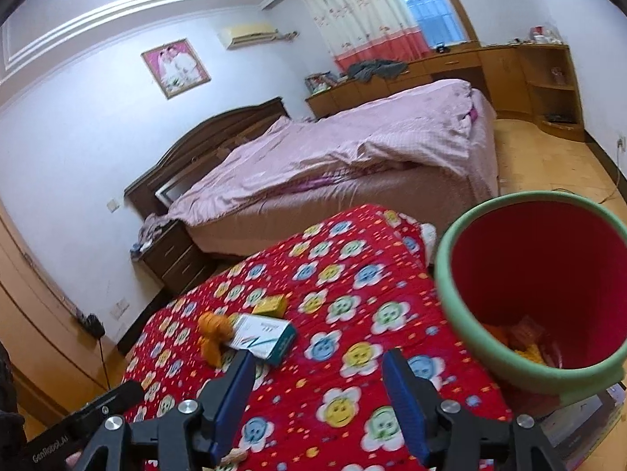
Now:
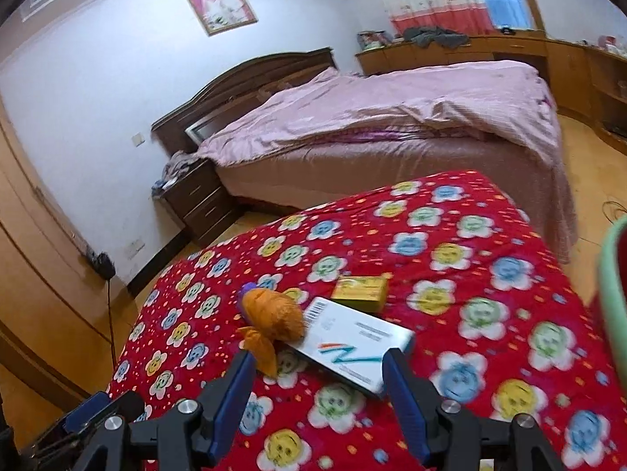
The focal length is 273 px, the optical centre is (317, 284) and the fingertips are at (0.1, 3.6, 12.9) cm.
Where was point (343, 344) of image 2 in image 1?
[253, 336]
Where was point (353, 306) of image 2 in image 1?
[264, 316]
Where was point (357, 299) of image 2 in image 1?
[266, 311]
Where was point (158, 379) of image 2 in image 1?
[150, 389]
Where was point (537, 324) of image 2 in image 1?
[381, 304]
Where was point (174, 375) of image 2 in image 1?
[161, 383]
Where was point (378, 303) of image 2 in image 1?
[277, 311]
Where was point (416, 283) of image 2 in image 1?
[305, 296]
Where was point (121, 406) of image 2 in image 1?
[121, 394]
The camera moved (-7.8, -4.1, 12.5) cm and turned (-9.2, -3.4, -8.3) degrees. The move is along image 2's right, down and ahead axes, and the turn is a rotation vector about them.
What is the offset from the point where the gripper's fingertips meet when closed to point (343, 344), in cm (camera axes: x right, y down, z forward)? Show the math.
Match in image 1: (253, 336)
Lens distortion: small
Without the rotation = (253, 336) rotated by (9.2, 3.4, 8.3) degrees = (267, 283)
Disparity in x = 267 - 343 = -76 px
Pixels from centre = 267 - 317 = -50 px
Depth = (focal length * move right - pixels from centre * move ahead) / disparity = (273 * (-7.8) - (-50) * 12.5) / (-76) = (-2129.4 - (-625)) / (-76) = -1504.4 / (-76) = 19.8 cm
Right of the camera = (x - centre x) * depth / focal length = (343 - 317) * 19.8 / 273 = 1.9 cm
Down from the camera = (y - centre y) * depth / focal length = (344 - 284) * 19.8 / 273 = 4.4 cm
Offset = (right, down, depth) - fingertips = (1.9, 4.4, 19.8) - (0.1, 3.6, 12.9) = (1.8, 0.8, 6.9) cm
Between the fingers? no
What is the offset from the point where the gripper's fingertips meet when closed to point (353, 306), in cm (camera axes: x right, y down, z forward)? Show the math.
Match in image 1: (264, 316)
Lens distortion: small
Without the rotation = (264, 316) rotated by (9.2, 3.4, 8.3) degrees = (280, 265)
Disparity in x = 280 - 353 = -73 px
Pixels from centre = 280 - 317 = -37 px
Depth = (focal length * move right - pixels from centre * move ahead) / disparity = (273 * (-7.8) - (-37) * 12.5) / (-73) = (-2129.4 - (-462.5)) / (-73) = -1666.9 / (-73) = 22.8 cm
Right of the camera = (x - centre x) * depth / focal length = (353 - 317) * 22.8 / 273 = 3.0 cm
Down from the camera = (y - centre y) * depth / focal length = (306 - 284) * 22.8 / 273 = 1.8 cm
Offset = (right, down, depth) - fingertips = (3.0, 1.8, 22.8) - (0.1, 3.6, 12.9) = (2.9, -1.8, 9.9) cm
Between the fingers? no
